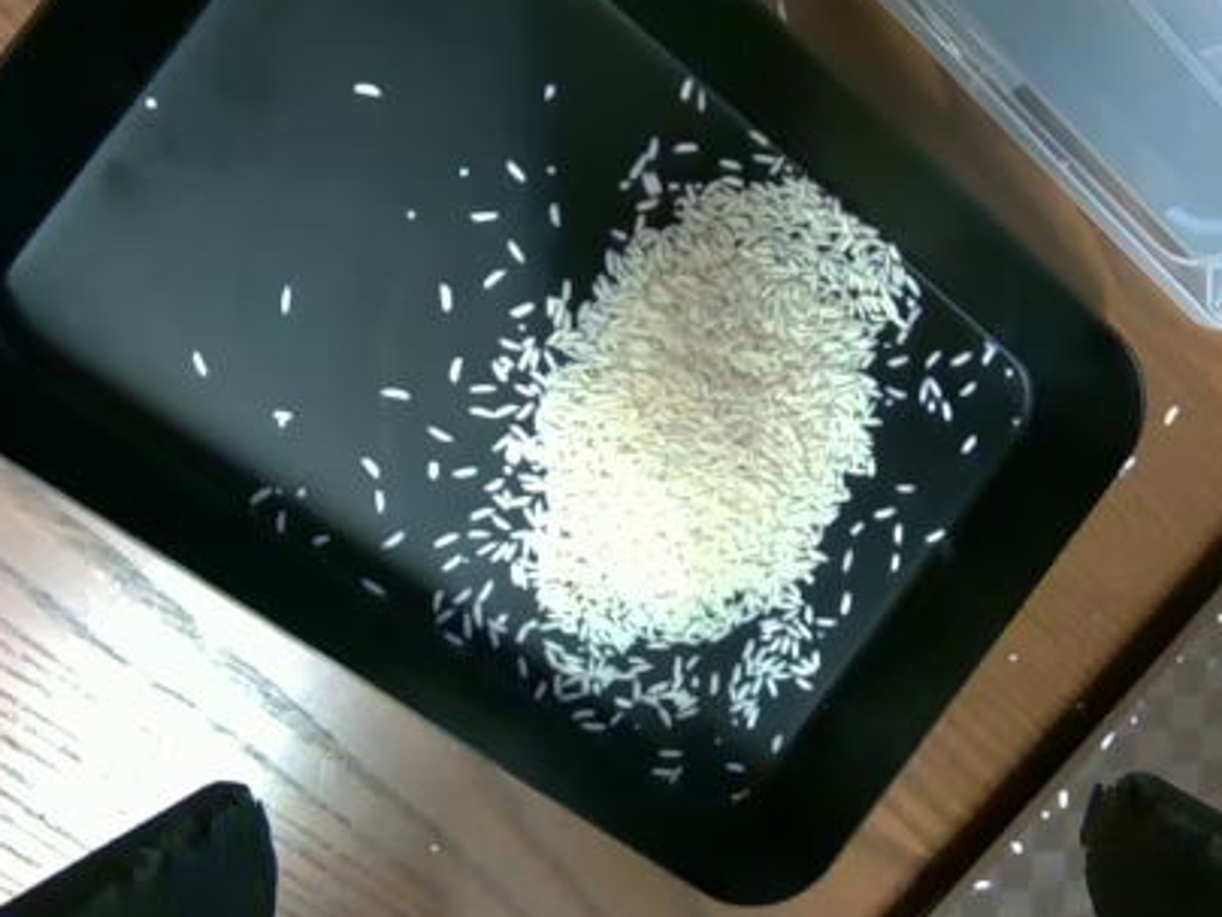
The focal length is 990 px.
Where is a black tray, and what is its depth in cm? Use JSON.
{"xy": [164, 174], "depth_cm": 24.4}
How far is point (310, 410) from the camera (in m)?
0.259
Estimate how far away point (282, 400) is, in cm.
25.7
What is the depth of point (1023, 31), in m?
0.272
